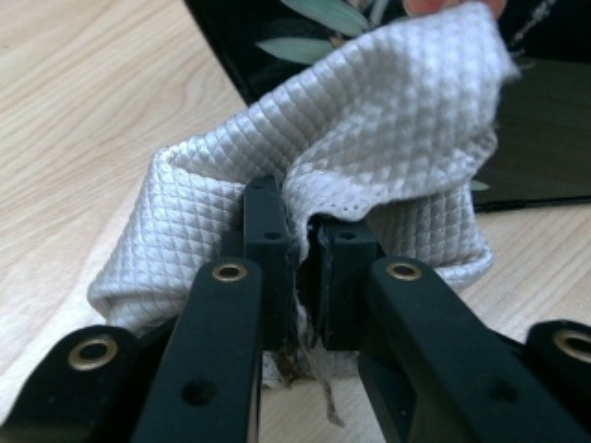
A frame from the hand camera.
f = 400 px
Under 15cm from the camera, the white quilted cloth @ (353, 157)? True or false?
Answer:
True
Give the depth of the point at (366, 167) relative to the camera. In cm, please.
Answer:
About 8.3cm
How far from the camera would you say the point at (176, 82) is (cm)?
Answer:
About 16.4cm
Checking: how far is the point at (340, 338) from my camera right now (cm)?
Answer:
About 7.9cm
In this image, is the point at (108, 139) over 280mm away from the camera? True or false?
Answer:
False
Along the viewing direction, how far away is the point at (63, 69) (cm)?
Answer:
About 16.6cm
